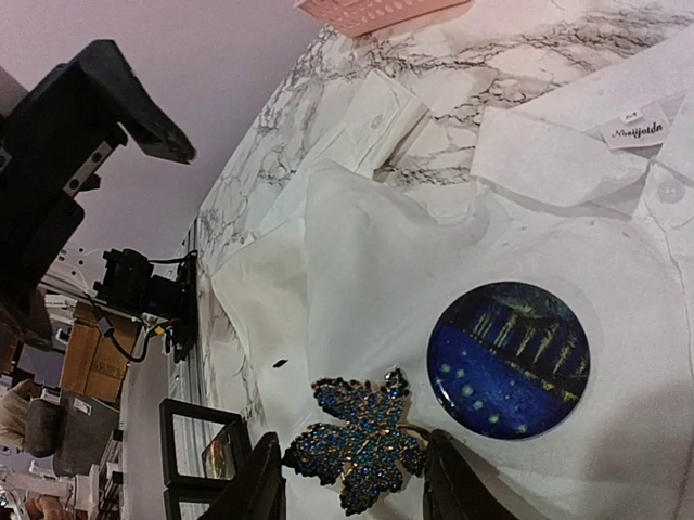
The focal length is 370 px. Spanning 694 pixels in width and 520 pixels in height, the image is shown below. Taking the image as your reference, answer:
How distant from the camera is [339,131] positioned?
31.3 centimetres

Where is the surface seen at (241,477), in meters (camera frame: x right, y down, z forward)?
(-0.023, 0.048, 0.069)

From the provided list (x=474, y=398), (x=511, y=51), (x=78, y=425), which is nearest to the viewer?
(x=474, y=398)

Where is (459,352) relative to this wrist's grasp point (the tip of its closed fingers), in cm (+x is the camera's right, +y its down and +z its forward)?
(2.7, -2.9, -0.4)

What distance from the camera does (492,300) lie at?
0.308 feet

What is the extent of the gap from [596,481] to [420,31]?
13.70 inches

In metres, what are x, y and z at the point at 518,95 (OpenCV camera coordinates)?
(0.098, -0.094, 0.185)

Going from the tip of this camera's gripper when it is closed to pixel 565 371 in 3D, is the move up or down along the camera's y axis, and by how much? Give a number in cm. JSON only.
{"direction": "up", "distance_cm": 2.5}

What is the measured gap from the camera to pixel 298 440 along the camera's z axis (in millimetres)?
90

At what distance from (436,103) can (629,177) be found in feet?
0.497

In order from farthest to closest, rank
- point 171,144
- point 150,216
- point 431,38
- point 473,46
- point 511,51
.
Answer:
point 150,216 > point 431,38 > point 473,46 > point 511,51 > point 171,144

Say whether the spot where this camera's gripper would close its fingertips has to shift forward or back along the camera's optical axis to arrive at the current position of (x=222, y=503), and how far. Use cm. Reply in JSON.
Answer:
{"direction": "back", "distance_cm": 3.4}

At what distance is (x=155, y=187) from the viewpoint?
637mm

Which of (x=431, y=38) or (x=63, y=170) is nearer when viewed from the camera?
(x=63, y=170)

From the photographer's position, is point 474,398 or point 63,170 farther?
point 63,170

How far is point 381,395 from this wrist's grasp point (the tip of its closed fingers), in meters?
0.018

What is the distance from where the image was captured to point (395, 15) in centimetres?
31.3

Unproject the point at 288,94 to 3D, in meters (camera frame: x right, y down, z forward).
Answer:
(-0.086, -0.235, 0.492)

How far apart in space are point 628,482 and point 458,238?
127mm

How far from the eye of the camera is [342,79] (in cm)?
37.4

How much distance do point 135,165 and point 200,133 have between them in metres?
0.145

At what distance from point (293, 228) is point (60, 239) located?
0.160 meters

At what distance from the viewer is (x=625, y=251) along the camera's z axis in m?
0.112

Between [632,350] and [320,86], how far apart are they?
418 mm

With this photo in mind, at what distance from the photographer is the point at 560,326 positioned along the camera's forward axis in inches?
3.31

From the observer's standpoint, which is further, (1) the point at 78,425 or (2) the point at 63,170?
(1) the point at 78,425

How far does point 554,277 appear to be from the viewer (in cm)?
13.0
